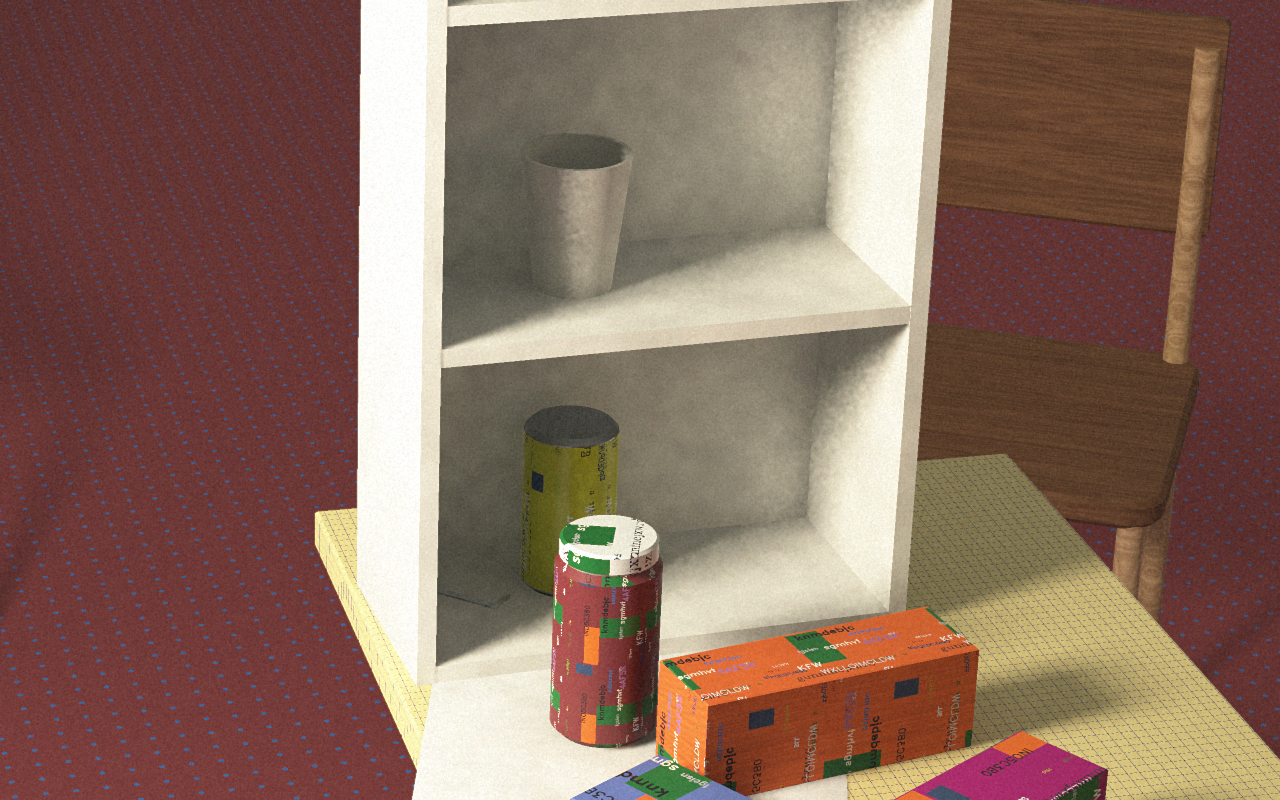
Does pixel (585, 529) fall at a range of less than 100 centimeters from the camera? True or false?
False.

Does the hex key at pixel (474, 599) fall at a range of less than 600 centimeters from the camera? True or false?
True.

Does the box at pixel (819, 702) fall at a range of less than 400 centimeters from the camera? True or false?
True.

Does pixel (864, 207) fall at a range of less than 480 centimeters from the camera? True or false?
True.

